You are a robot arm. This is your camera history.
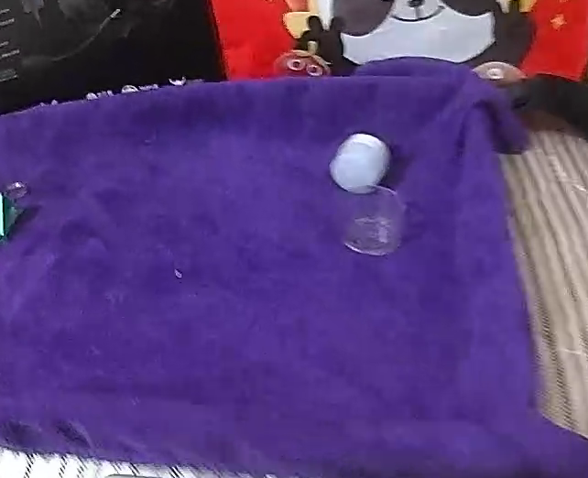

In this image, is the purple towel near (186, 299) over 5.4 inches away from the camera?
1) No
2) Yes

2) Yes

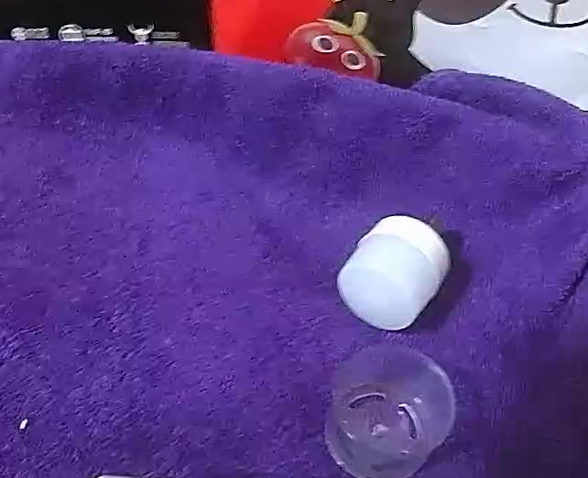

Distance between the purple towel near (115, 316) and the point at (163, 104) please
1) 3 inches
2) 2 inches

1) 3 inches

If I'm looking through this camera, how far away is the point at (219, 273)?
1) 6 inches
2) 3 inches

1) 6 inches

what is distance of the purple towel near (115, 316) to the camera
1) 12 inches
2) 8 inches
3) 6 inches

3) 6 inches

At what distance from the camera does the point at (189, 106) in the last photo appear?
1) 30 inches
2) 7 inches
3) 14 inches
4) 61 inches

2) 7 inches

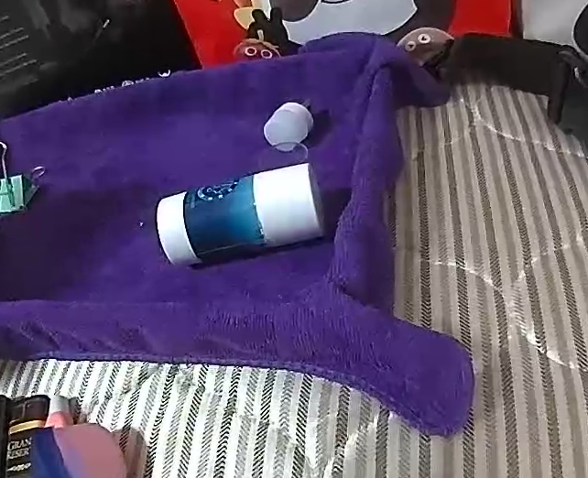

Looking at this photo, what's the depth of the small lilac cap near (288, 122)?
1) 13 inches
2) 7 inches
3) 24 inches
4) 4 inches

1) 13 inches

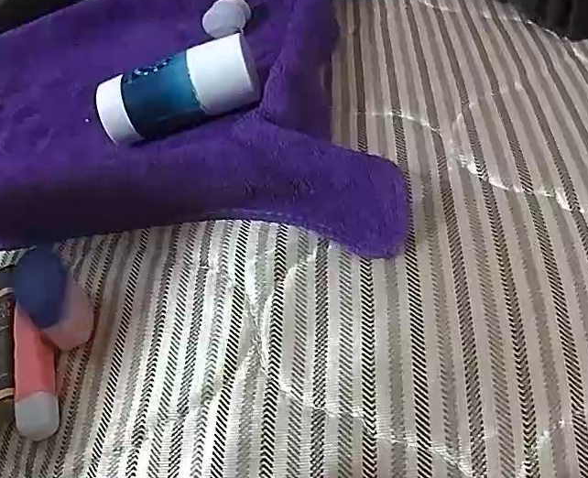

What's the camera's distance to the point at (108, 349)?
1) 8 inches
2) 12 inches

1) 8 inches

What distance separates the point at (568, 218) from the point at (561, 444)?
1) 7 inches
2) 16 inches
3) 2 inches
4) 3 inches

4) 3 inches

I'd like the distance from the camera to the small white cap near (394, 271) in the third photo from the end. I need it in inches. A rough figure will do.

5 inches

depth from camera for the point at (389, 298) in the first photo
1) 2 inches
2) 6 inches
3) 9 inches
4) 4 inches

3) 9 inches

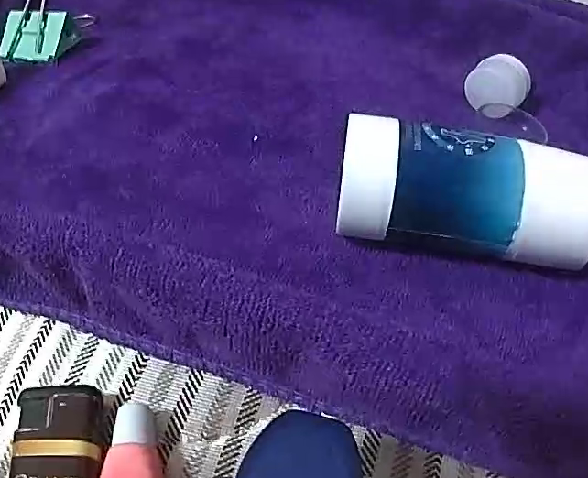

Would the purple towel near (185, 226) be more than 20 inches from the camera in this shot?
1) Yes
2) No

2) No

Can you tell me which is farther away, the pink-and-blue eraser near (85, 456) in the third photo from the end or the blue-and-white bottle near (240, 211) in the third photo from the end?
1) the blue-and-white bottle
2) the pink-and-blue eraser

1) the blue-and-white bottle

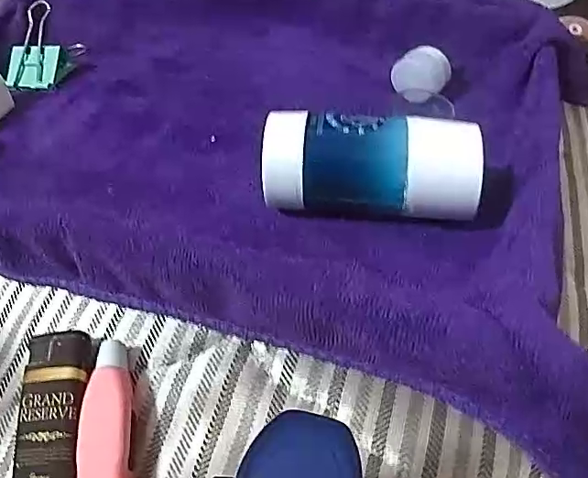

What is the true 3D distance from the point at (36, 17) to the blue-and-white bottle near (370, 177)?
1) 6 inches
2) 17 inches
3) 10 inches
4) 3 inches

3) 10 inches

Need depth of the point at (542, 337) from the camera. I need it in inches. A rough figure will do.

5 inches

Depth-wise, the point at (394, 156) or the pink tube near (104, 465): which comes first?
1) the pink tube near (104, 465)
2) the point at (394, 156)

1) the pink tube near (104, 465)

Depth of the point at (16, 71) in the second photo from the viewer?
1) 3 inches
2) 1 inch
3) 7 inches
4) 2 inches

3) 7 inches

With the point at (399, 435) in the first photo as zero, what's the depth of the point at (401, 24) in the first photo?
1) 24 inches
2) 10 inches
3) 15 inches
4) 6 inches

4) 6 inches

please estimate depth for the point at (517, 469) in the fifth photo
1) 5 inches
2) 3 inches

1) 5 inches

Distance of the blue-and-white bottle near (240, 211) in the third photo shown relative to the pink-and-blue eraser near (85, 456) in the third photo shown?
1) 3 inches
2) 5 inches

2) 5 inches

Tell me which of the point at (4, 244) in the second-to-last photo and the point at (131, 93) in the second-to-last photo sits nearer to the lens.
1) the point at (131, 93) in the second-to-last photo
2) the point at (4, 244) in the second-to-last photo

2) the point at (4, 244) in the second-to-last photo

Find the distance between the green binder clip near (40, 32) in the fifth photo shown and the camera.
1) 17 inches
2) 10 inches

2) 10 inches

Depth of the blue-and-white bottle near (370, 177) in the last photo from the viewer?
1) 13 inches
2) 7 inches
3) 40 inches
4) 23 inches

2) 7 inches

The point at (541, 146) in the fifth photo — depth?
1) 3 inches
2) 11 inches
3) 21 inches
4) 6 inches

4) 6 inches

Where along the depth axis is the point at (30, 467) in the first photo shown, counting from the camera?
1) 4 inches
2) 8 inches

2) 8 inches

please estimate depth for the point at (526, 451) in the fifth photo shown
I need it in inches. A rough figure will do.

4 inches

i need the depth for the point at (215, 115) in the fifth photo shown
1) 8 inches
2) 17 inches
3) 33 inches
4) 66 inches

1) 8 inches

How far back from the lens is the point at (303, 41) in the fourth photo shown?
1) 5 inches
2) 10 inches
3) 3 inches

2) 10 inches

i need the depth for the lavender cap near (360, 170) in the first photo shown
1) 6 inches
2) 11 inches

2) 11 inches

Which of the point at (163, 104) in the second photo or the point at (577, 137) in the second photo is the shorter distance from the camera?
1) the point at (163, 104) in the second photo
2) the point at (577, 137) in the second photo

2) the point at (577, 137) in the second photo

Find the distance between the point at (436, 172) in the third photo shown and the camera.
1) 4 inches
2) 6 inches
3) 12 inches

3) 12 inches

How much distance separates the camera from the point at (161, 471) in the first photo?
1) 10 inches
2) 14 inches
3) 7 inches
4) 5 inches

3) 7 inches

